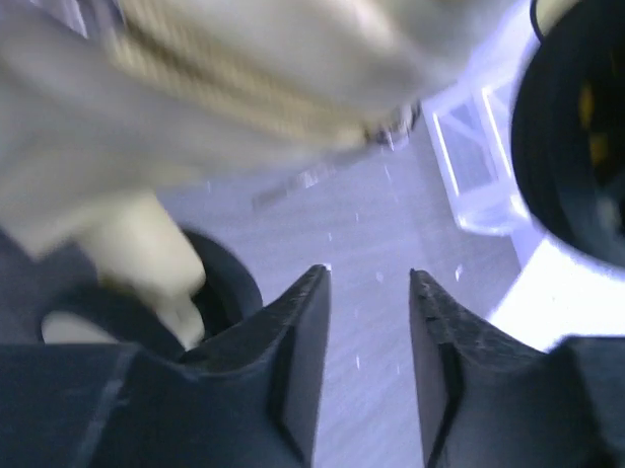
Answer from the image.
[request] Would you say the caster wheel at (86, 303) is less than 20 cm from the gripper's fingertips?
[reply] yes
